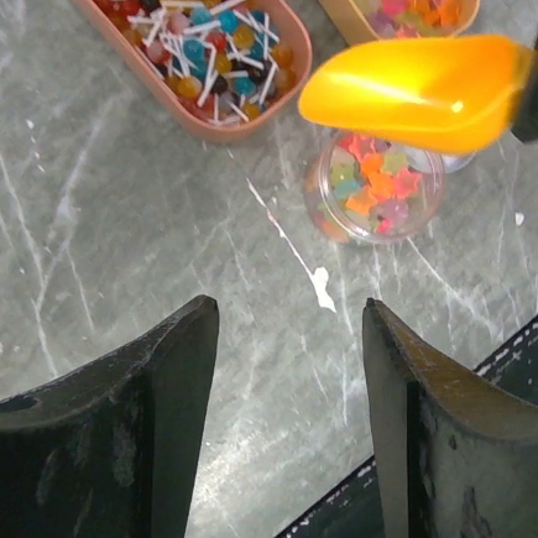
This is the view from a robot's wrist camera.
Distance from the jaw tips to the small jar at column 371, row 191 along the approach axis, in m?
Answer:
Approximately 0.179 meters.
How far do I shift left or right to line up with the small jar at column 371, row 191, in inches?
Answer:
1.8 inches to the right.
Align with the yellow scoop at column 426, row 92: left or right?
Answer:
Right.
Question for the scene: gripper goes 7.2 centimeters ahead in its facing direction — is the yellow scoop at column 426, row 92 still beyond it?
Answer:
Yes.
